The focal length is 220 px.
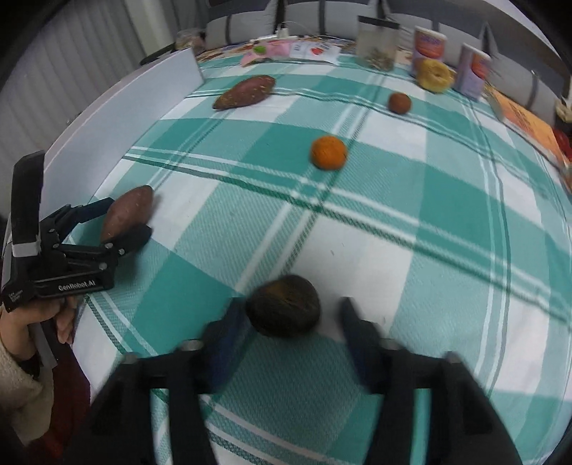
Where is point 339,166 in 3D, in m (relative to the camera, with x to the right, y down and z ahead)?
(0.043, -0.068, 0.177)

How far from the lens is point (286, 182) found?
17.9cm

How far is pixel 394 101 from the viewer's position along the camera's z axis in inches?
8.13

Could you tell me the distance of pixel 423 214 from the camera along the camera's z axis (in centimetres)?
15.0

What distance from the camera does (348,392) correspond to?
104mm

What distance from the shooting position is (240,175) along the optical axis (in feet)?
0.627

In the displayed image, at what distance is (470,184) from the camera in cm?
15.7

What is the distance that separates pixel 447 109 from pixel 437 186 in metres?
0.201

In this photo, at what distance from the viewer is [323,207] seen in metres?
0.163

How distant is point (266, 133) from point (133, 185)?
178 mm

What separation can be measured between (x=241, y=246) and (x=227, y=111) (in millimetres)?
226

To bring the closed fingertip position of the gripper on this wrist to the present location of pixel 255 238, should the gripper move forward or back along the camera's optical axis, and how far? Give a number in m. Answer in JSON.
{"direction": "forward", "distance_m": 0.029}

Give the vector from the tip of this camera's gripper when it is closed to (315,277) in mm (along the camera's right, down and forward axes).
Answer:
(16, -17, 10)

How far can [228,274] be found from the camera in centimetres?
14.7

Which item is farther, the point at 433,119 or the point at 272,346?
the point at 433,119

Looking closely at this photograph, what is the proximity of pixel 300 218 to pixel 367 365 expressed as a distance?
0.113 m

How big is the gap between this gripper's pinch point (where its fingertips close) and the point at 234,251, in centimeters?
5.8

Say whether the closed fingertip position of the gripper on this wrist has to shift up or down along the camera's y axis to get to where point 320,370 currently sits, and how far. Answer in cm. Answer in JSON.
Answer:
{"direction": "down", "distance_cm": 3.6}

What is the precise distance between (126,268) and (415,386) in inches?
8.75

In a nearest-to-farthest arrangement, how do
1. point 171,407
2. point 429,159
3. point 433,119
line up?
point 171,407, point 429,159, point 433,119

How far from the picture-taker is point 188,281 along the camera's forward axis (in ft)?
0.488

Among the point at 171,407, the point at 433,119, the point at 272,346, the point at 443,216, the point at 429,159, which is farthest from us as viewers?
the point at 433,119

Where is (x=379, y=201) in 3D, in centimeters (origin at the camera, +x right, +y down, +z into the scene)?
(7.1, -3.5, 16.0)

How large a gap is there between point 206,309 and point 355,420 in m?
0.119

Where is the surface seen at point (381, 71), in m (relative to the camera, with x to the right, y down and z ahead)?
(0.178, -0.338, 0.299)

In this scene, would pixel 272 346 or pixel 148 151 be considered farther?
pixel 148 151

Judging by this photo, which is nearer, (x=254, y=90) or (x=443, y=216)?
(x=443, y=216)
